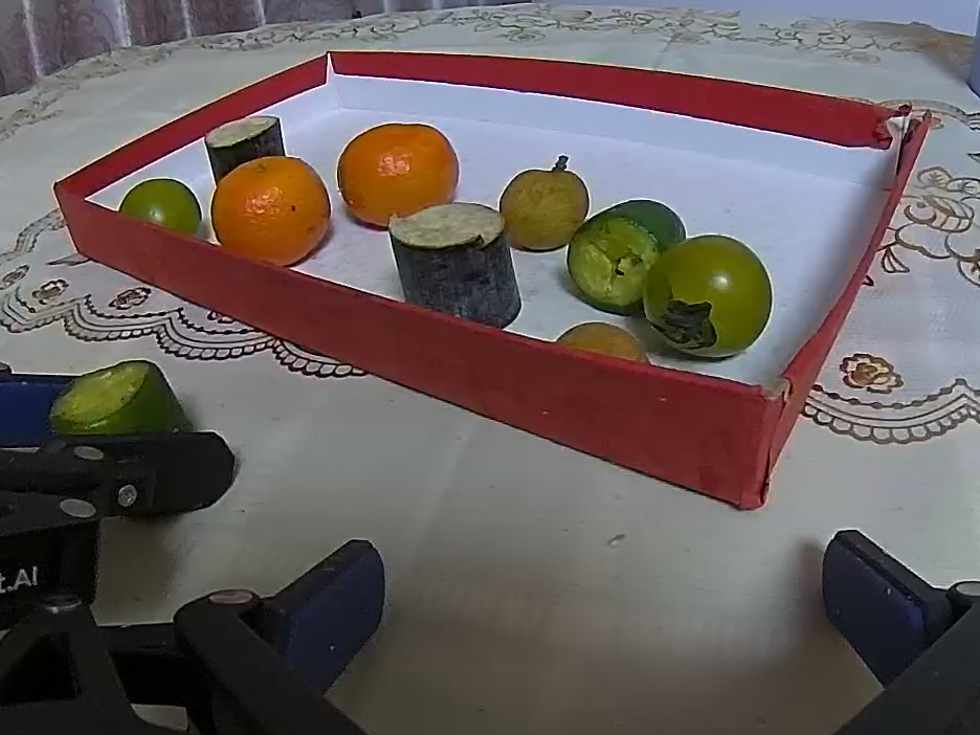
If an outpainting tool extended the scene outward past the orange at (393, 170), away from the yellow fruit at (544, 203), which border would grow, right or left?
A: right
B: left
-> B
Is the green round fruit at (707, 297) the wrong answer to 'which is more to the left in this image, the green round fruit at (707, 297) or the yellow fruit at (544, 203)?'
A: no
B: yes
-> B
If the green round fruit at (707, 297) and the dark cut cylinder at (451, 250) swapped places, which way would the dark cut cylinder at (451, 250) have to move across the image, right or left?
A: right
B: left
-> A
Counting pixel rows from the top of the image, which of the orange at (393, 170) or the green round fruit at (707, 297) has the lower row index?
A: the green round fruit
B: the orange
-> B
